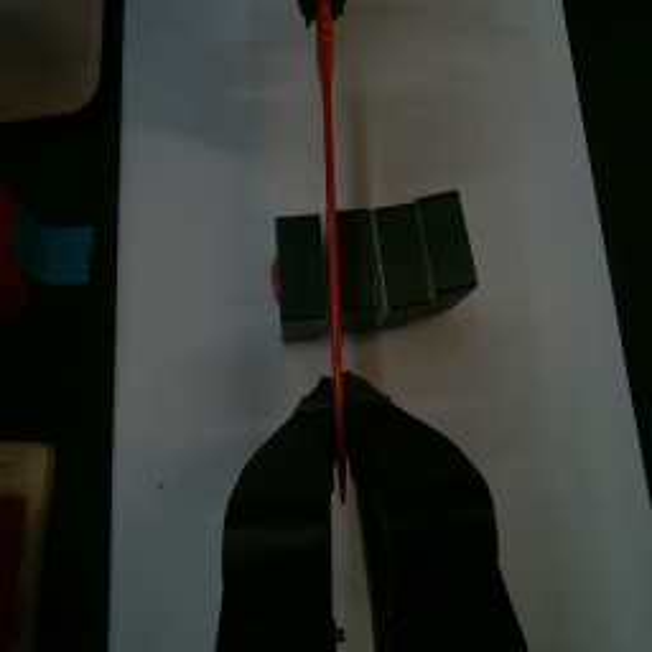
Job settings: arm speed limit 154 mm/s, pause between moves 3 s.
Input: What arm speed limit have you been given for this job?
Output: Your arm speed limit is 154 mm/s.
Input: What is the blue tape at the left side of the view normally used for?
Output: Sticking or marking things
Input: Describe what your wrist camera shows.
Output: In a dim view, two black gripper fingers hold a thin red object over a row of four dark green blocks on a white surface, with parts of containers and a piece of blue tape at the left.
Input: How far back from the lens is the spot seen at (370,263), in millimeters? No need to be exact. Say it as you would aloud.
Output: one hundred seventy-two millimetres
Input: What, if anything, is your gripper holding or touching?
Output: Your gripper is holding a thin red object between its two black fingers.
